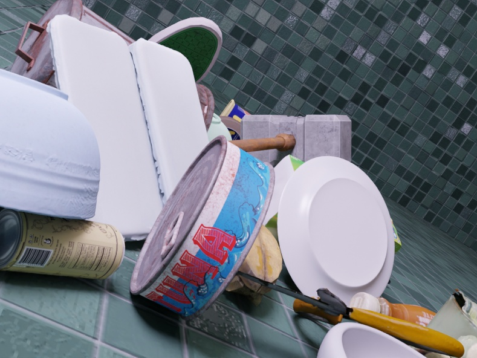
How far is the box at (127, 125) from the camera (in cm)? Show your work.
Opposite edges: (70, 16), (128, 240)
Real size ≈ 21.9 cm
Apparent size = √((128 − 70)² + (240 − 16)²) = 231 px
Focal length ≈ 550 px
Depth = focal length × real size ÷ apparent size = 550 × 21.9 ÷ 231 = 52.1 cm
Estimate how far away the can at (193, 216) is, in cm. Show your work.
Opposite edges: (248, 153), (163, 306)
Real size ≈ 13.0 cm
Apparent size = √((248 − 163)² + (306 − 153)²) = 175 px
Depth = focal length × real size ÷ apparent size = 550 × 13.0 ÷ 175 = 40.9 cm
